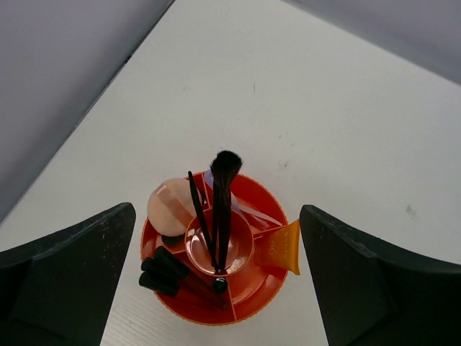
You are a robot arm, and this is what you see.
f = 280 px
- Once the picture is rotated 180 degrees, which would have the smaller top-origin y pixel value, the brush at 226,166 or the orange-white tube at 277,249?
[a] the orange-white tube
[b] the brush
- a
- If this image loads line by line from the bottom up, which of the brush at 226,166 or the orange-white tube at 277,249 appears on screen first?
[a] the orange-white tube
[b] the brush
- a
